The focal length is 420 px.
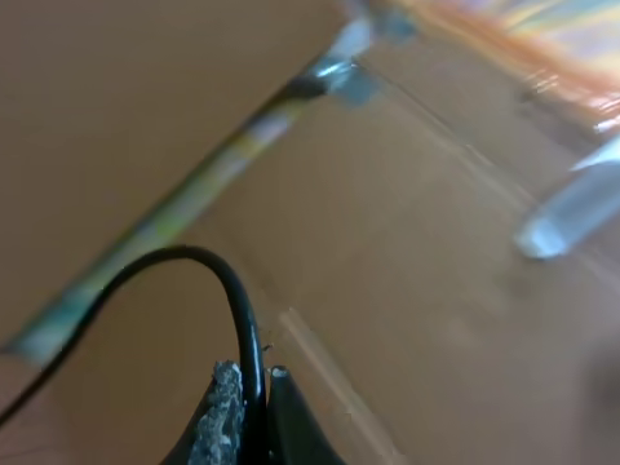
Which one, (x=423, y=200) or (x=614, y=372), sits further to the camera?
(x=423, y=200)

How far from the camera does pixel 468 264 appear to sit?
19.23 inches

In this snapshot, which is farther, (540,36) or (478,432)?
(540,36)

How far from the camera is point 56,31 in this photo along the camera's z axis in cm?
36.5

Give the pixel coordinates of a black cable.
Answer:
[172, 252]

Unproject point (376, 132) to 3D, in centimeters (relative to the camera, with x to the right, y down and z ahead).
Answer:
(8.6, -13.3, 56.9)

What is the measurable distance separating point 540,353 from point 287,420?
453 millimetres

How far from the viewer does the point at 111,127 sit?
1.540 ft

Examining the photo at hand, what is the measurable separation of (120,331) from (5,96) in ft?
1.361

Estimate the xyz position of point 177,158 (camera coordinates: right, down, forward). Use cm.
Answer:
(-18.5, -10.4, 56.8)

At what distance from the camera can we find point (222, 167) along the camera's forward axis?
619 mm

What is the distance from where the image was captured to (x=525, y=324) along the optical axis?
0.455 meters

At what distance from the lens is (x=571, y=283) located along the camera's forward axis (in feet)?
1.487

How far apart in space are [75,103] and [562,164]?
0.534 meters

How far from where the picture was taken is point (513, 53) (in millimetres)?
541

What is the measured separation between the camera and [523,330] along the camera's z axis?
0.454m

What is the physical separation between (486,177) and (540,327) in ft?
0.568

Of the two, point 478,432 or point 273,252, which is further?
point 273,252
